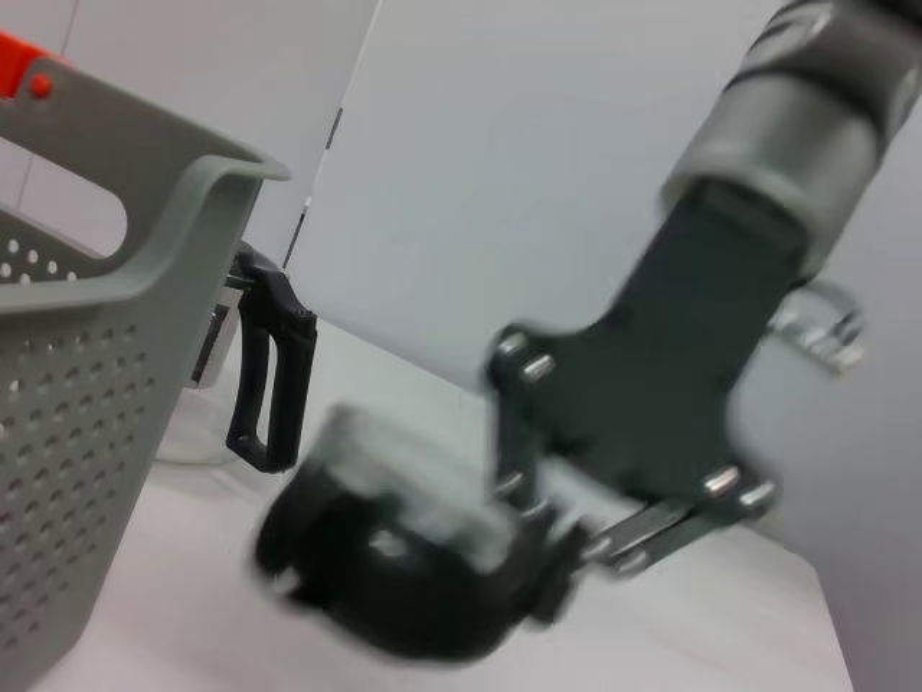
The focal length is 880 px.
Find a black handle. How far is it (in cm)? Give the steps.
Position in the image: (274, 313)
Edge pixels: (269, 472), (274, 264)
Apparent size = √((274 − 269)² + (472 − 264)²) = 208 px
Actual size ≈ 11.2 cm
Depth = focal length × actual size / apparent size = 880 × 11.2 / 208 = 47.4 cm
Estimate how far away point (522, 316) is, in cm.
85.5
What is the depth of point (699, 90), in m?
0.783
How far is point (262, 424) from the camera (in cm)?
52.2
